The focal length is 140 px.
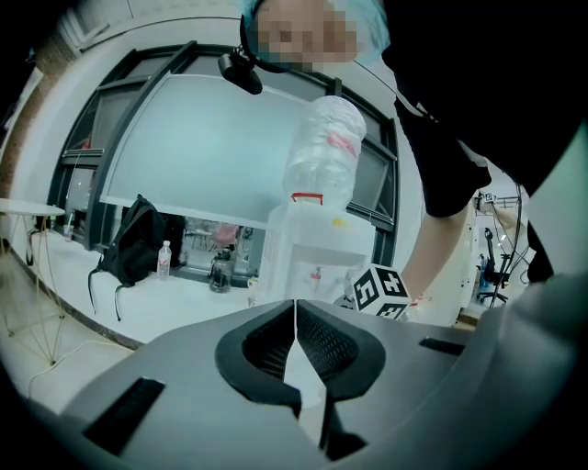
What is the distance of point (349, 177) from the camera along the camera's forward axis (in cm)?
48.0

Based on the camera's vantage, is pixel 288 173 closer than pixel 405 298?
No

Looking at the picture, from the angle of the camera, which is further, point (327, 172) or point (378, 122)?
point (378, 122)

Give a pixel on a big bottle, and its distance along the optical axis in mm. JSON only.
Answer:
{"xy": [324, 148], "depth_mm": 429}

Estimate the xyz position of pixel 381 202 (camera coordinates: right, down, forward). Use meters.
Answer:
(1.036, -0.370, 1.477)

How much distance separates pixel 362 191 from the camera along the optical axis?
1.371m

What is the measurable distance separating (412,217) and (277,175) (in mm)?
1416

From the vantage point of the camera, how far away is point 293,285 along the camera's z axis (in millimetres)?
393

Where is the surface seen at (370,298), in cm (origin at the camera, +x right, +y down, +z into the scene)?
(12.4, 10.7, 19.8)

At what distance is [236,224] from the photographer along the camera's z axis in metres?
1.039

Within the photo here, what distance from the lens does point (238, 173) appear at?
97.8 cm

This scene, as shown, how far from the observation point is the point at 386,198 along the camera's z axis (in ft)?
4.796

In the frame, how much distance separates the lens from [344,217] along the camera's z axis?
413mm

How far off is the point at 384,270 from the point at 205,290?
3.088 ft

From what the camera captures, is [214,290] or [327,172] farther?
[214,290]

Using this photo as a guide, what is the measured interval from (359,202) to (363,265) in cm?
110.0

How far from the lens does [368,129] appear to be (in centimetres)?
139.3

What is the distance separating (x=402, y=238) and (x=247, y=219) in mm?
1554
